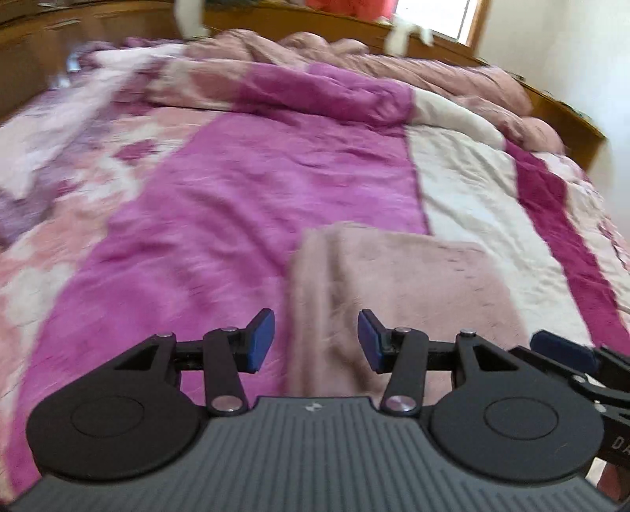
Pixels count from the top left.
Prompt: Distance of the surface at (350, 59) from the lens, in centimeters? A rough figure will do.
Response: about 86 cm

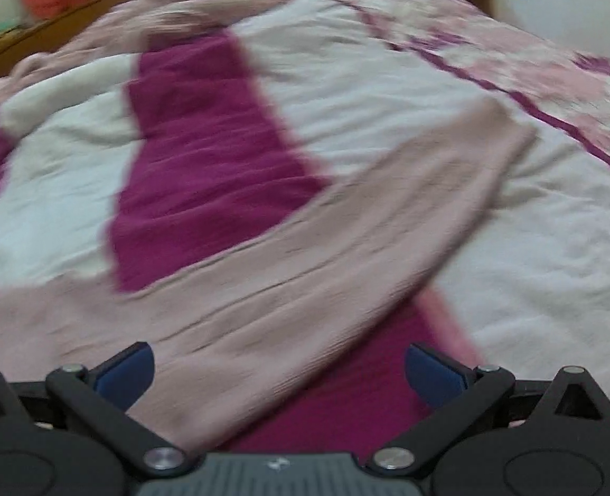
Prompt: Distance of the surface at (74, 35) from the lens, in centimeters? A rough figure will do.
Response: about 166 cm

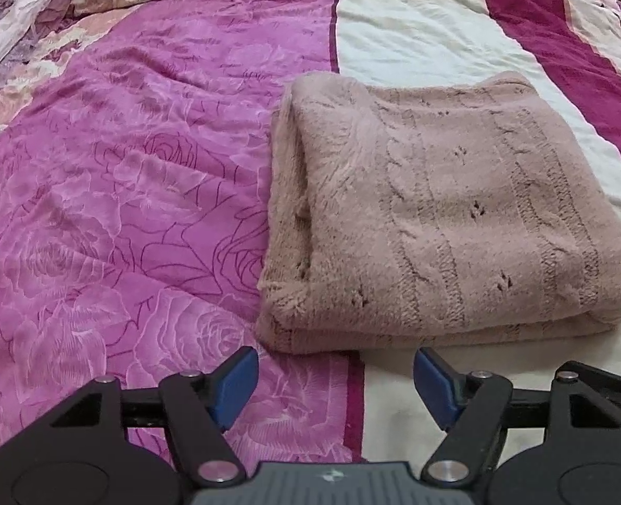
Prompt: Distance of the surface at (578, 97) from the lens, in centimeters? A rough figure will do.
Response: about 37 cm

